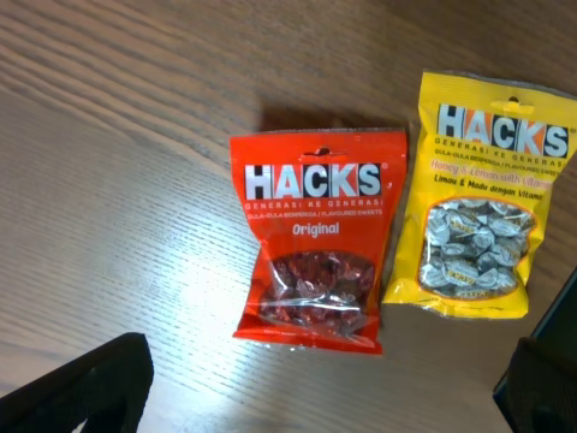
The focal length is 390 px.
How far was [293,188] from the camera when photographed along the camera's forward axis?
0.253m

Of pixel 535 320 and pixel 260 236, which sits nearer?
pixel 260 236

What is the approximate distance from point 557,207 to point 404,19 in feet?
0.570

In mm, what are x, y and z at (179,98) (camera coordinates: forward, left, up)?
(270, 72, 80)

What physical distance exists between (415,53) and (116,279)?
271mm

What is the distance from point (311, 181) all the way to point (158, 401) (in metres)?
0.233

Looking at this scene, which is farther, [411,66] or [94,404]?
[411,66]

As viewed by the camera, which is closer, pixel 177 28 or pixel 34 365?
pixel 177 28

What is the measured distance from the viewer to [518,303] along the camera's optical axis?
0.884ft

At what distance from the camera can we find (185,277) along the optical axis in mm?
305

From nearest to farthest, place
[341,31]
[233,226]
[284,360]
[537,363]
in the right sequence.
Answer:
[537,363] → [341,31] → [233,226] → [284,360]

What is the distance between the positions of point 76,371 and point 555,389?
92 millimetres

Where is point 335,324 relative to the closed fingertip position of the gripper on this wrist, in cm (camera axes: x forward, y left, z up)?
(17.5, -2.5, -4.1)

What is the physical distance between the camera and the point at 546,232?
0.274 metres

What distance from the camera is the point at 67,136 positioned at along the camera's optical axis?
0.929 feet

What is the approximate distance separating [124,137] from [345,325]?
0.200m

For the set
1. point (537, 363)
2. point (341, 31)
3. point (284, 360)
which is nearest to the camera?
point (537, 363)

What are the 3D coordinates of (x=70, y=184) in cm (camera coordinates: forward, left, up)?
(29.2, 15.4, 2.3)

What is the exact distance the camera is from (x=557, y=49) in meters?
0.241

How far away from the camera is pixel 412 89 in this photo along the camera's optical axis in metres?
0.256

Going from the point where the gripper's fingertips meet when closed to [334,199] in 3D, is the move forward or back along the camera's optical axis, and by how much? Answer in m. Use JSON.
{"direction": "forward", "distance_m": 0.159}

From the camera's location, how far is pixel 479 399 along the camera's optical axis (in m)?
0.316

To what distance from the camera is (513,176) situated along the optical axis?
24.1 centimetres

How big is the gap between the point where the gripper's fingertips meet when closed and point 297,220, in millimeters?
163

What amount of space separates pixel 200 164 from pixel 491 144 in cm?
19.7

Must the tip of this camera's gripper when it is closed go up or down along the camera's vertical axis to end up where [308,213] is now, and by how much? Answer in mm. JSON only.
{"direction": "up", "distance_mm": 36}

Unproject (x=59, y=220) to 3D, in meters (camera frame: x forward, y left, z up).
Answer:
(0.300, 0.166, -0.003)
